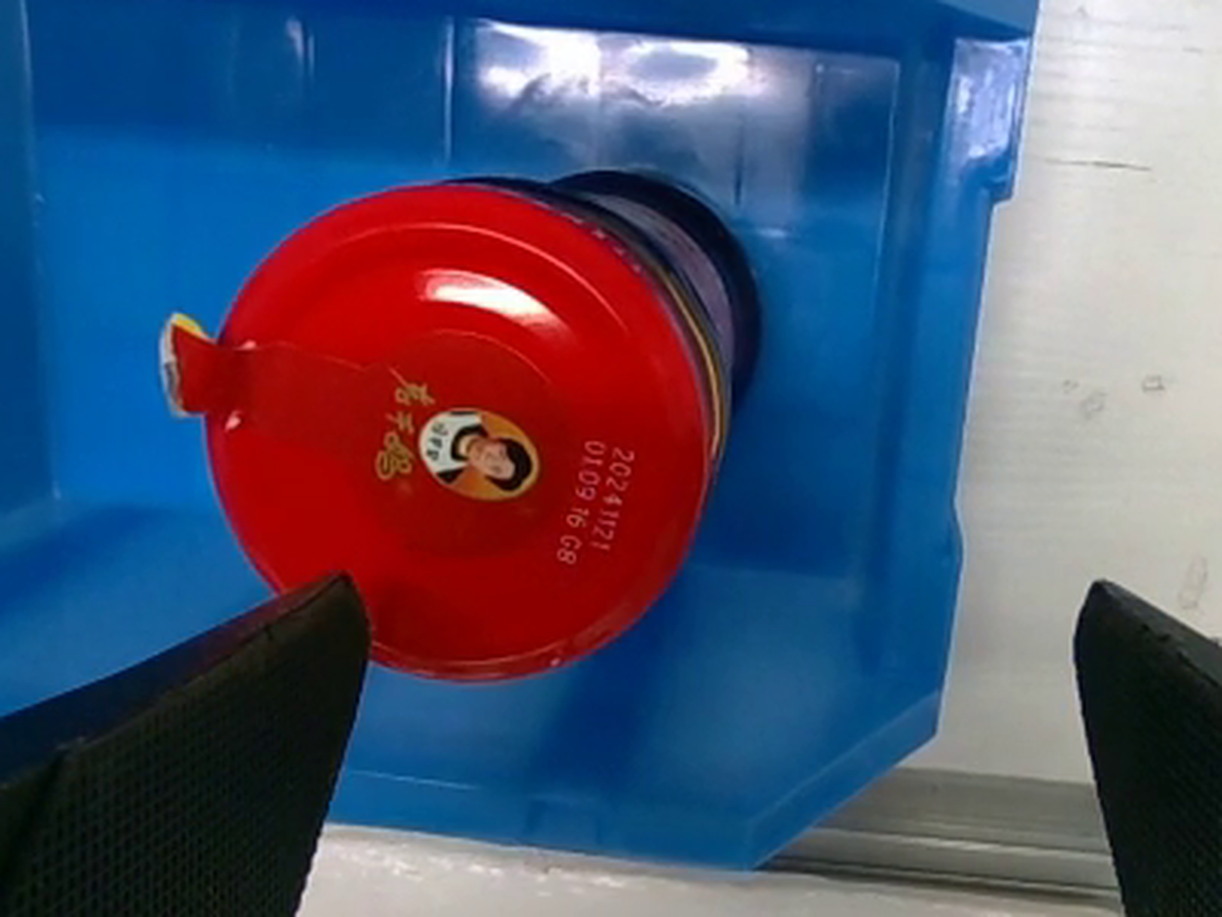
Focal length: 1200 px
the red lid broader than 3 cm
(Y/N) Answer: Y
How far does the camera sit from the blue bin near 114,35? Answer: 27.3 cm
